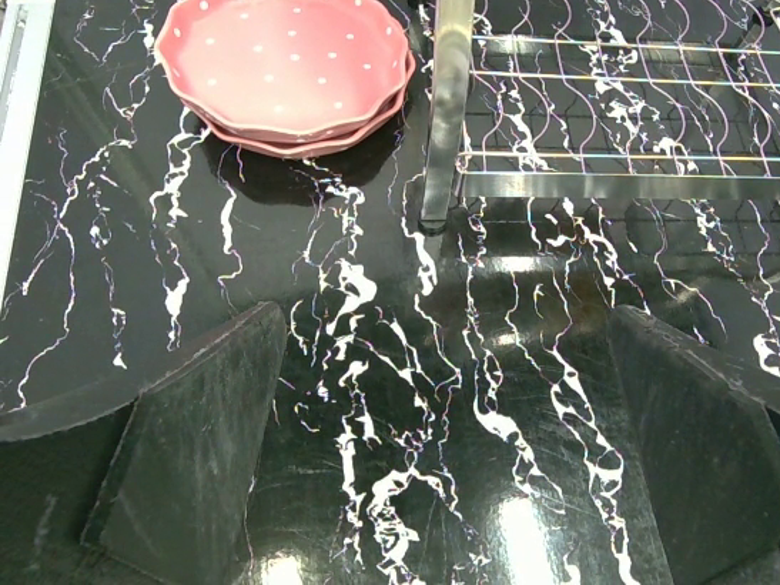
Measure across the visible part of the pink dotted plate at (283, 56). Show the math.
Real span ≈ 19.3 cm
Opposite edges: (159, 37), (405, 76)
Apparent span = sqrt((405 - 159)^2 + (76 - 37)^2) = 249 px
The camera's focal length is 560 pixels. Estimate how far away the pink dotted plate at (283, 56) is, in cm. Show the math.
Depth = focal length * real span / apparent span = 560 * 19.3 / 249 = 43.4 cm
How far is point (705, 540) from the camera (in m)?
0.095
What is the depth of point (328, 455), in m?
0.352
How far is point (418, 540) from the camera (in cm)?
33.6
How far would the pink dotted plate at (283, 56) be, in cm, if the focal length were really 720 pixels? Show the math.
Depth = focal length * real span / apparent span = 720 * 19.3 / 249 = 55.8 cm
